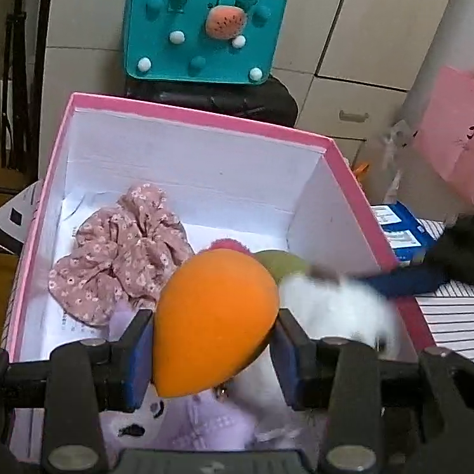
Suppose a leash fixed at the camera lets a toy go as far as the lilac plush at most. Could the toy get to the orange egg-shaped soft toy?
Yes
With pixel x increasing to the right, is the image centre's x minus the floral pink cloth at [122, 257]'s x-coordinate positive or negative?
Positive
